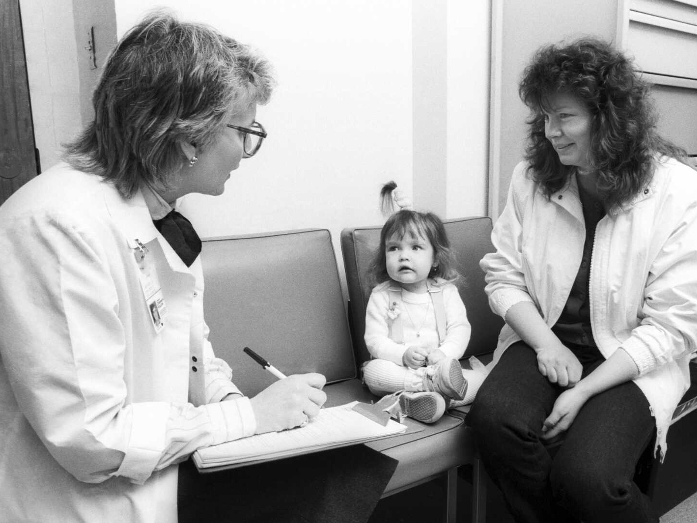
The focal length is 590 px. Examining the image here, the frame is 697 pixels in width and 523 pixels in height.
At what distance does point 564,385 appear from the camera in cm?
159

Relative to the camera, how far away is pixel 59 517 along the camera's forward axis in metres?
0.95

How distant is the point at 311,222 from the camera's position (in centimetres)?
230

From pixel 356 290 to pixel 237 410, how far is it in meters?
1.03

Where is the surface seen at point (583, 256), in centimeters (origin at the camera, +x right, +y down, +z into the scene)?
(68, -2, 169)

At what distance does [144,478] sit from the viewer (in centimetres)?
96

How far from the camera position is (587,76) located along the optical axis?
1.54 m

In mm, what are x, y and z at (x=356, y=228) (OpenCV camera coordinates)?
(29, -117, 2111)

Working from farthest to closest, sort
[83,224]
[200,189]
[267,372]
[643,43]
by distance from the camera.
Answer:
[643,43], [267,372], [200,189], [83,224]

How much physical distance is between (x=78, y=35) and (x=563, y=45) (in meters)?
1.53

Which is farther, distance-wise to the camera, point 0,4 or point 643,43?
point 643,43

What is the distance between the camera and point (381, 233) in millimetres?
2077

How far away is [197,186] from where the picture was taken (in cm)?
116

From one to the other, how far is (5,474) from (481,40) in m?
2.43

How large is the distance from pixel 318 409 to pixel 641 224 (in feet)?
3.38

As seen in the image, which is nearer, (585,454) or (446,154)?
(585,454)

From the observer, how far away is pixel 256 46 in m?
2.03

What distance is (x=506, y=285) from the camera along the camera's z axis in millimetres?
1826

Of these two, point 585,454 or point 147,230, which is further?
point 585,454

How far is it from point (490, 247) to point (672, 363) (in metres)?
0.89

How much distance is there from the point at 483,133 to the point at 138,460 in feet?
7.25

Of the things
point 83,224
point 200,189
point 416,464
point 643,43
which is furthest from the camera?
point 643,43

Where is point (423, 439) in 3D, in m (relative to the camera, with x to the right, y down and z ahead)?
(0.20, 0.47, 1.54)
